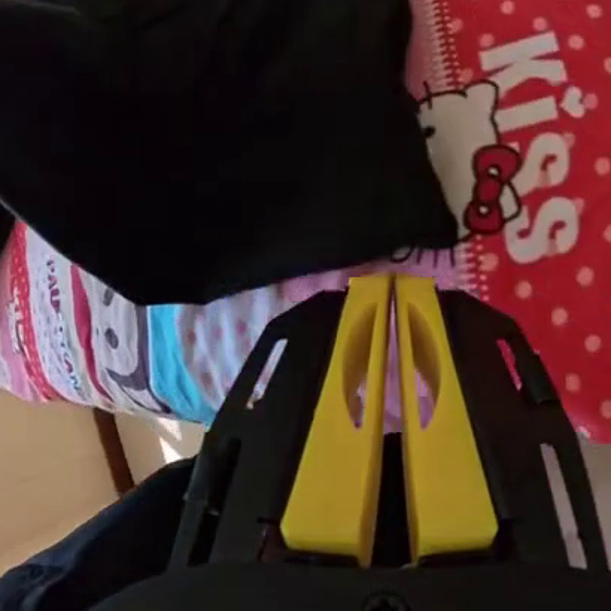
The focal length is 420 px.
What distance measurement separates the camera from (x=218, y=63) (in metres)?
0.25

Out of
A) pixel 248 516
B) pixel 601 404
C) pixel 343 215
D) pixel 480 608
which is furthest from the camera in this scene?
pixel 343 215

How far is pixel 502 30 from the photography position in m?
0.16

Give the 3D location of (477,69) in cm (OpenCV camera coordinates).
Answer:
(7.9, -11.4, 17.0)

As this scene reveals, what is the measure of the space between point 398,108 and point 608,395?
0.561 feet

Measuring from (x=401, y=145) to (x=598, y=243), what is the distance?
104mm

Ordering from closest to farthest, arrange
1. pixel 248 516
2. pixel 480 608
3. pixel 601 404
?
pixel 480 608
pixel 248 516
pixel 601 404

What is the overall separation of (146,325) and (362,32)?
0.869 feet

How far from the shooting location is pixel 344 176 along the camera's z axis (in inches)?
8.25

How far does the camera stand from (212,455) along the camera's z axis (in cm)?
7.8

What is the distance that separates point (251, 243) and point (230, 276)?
1.03 inches

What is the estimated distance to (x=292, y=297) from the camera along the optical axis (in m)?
0.24

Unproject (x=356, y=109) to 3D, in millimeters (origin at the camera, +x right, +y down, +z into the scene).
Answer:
(24, -102, 203)

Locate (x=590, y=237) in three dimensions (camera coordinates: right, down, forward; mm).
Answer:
(121, -29, 150)

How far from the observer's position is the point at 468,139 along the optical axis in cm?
17.6

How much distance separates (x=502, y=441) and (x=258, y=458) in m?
0.04

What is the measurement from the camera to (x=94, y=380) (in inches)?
16.41

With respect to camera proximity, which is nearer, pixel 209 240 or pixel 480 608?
pixel 480 608

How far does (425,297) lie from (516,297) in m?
0.09

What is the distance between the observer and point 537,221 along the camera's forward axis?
162 mm

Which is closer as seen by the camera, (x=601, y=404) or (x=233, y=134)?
(x=601, y=404)

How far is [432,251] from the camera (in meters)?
0.19
